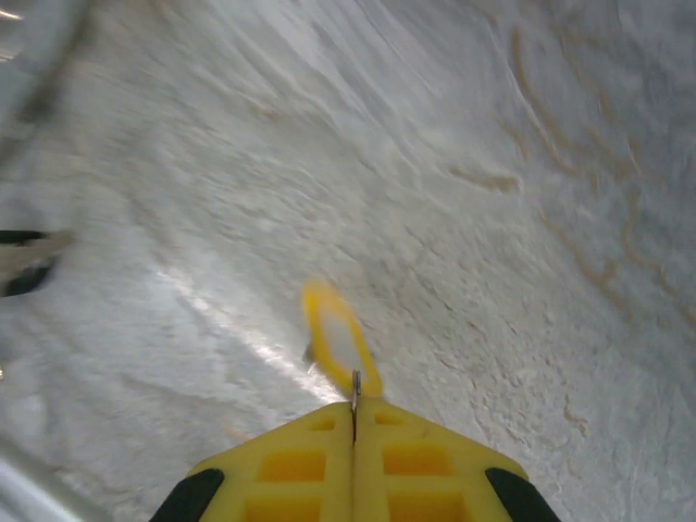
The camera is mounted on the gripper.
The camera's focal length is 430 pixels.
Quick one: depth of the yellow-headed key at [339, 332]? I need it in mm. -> 156
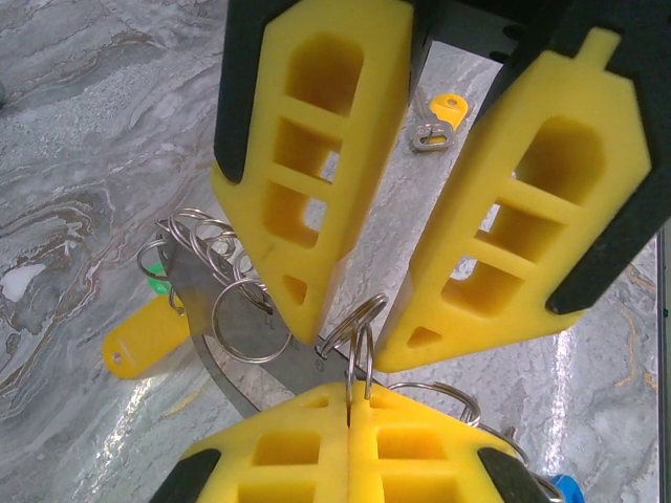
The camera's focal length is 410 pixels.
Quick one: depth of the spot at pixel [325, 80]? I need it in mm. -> 66
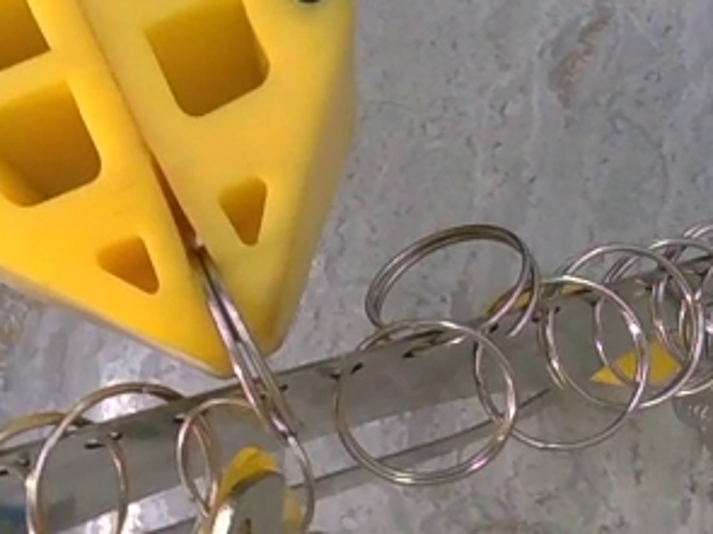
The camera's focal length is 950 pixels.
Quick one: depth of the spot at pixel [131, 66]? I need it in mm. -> 91
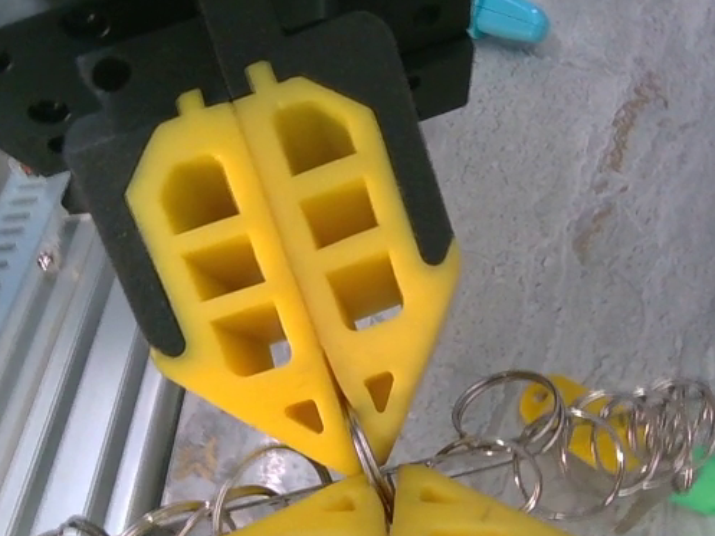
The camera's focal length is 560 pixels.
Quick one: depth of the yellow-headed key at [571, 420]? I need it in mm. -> 174
